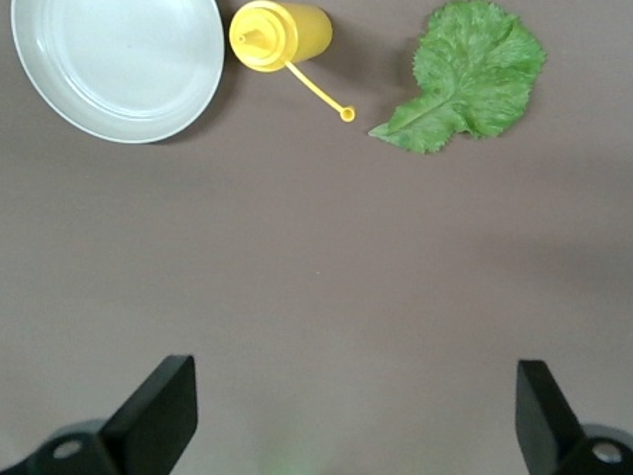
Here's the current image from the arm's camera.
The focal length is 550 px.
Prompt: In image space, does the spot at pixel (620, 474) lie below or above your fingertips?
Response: The spot at pixel (620, 474) appears below the fingertips in the shot.

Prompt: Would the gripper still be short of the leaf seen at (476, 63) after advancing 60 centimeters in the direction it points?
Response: Nope.

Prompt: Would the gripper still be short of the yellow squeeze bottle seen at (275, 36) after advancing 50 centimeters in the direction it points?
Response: Nope.

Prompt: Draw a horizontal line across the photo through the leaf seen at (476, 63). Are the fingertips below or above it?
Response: In the photo, the fingertips are below the leaf seen at (476, 63).

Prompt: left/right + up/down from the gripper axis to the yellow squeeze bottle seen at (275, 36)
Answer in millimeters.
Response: Move 67 millimeters to the left and 126 millimeters up.

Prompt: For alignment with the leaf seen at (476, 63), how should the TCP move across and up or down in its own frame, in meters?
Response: Aligning the claw with the leaf seen at (476, 63) in the end effector's frame takes 0.085 meters to the right and 0.119 meters up.

